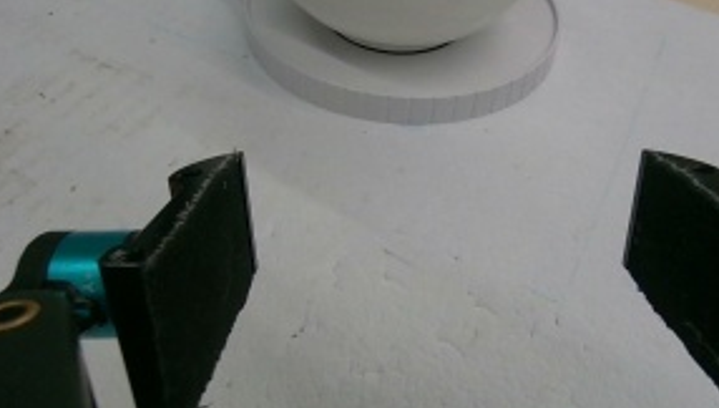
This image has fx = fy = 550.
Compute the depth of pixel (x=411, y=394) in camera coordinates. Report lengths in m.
0.167
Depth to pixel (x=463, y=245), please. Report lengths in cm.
20.4
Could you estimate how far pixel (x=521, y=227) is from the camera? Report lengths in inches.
8.3
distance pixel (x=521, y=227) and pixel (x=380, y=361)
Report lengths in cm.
7.9
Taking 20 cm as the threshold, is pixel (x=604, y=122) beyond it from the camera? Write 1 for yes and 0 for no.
1
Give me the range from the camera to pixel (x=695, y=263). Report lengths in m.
0.088
